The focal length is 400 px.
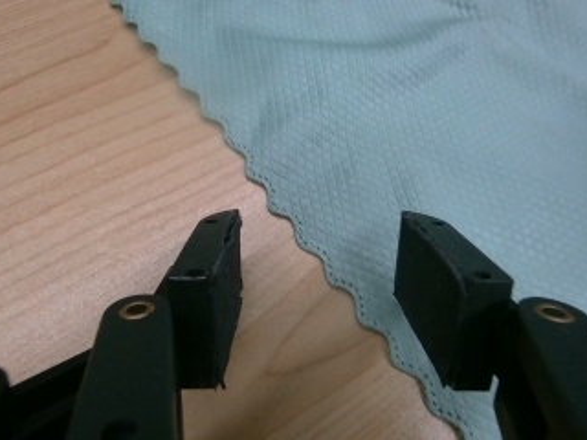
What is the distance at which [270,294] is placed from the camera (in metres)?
0.110

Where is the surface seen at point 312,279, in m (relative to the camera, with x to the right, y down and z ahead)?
(0.005, 0.017, 0.113)

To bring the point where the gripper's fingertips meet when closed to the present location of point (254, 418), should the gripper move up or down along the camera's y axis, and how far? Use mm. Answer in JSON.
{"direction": "down", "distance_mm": 41}

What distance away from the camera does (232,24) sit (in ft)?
0.504

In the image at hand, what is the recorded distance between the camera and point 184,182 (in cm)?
12.3

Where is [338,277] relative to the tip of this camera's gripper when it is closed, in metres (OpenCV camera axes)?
(0.007, 0.009, 0.001)

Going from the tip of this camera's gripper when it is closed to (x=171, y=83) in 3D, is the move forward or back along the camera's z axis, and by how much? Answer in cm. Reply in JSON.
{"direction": "forward", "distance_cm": 2.5}

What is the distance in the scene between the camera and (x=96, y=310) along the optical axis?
10.4 centimetres

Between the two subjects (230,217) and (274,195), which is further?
(274,195)

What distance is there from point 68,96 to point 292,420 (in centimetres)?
12.4

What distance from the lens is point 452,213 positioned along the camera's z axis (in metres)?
0.112

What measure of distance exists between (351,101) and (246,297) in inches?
3.13

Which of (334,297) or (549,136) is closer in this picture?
(334,297)

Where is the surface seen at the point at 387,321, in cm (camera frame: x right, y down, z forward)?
(2.6, 2.8, 11.0)

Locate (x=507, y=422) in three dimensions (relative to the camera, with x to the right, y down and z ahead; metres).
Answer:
(0.035, 0.034, 0.066)

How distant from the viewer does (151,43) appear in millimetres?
146

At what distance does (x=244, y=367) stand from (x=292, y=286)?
0.082 ft

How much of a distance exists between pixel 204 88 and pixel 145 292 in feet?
0.242

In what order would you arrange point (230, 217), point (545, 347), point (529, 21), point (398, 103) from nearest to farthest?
point (545, 347), point (230, 217), point (398, 103), point (529, 21)

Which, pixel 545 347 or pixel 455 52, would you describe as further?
pixel 455 52

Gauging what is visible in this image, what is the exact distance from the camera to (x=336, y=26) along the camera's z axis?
0.159 m

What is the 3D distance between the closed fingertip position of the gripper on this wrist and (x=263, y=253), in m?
0.015

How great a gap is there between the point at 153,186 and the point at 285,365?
0.216 ft

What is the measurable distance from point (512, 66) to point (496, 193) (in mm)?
71

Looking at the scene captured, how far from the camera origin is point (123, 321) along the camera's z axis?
63 mm

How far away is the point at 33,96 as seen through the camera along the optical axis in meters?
0.131

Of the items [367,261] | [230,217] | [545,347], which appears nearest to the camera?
[545,347]
